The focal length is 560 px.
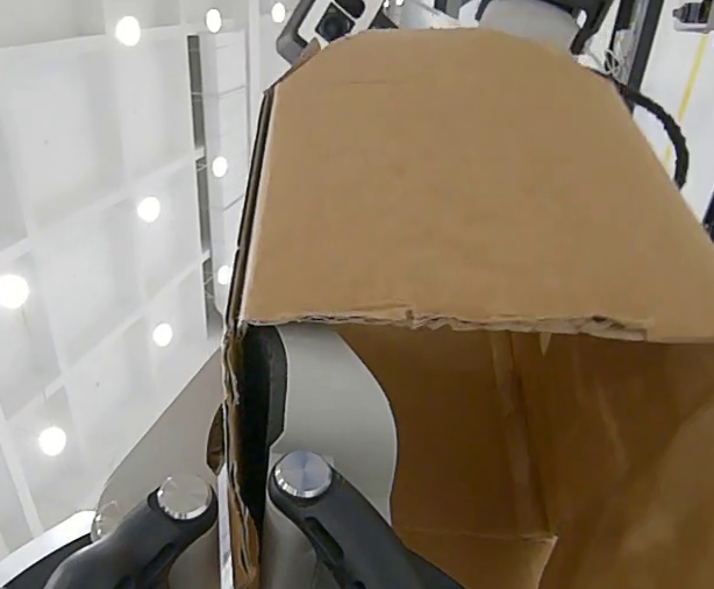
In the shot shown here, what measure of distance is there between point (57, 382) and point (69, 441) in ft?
1.79

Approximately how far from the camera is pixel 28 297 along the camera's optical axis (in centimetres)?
368.8

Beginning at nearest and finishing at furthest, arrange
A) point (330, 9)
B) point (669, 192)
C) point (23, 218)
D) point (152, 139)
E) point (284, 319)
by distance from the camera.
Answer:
point (284, 319), point (669, 192), point (330, 9), point (23, 218), point (152, 139)

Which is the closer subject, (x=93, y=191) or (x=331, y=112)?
(x=331, y=112)

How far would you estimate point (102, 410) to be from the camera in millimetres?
4483

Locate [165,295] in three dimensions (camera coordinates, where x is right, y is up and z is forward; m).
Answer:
(-1.834, -0.008, 4.999)

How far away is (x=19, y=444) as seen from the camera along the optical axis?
12.080 ft

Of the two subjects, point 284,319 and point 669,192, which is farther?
point 669,192

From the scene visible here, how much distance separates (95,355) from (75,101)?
6.521ft

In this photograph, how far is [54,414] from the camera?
3984 millimetres

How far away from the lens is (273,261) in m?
0.10

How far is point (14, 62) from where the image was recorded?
3.45 metres

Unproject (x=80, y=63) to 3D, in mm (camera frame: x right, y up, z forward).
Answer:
(-2053, 1705, 3899)

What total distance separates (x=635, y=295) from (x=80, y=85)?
15.181 ft

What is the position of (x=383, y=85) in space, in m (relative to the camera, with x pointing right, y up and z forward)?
(0.004, 0.048, 0.132)

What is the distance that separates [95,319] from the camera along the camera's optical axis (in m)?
4.30

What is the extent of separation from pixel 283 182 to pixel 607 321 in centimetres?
6.5

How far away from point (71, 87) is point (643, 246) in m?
4.57

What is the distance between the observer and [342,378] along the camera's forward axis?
0.316 feet

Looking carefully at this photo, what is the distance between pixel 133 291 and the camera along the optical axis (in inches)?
181.25

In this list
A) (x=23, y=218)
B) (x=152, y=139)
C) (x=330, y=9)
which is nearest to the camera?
(x=330, y=9)

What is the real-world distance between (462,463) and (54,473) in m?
4.74

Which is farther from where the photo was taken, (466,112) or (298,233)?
(466,112)
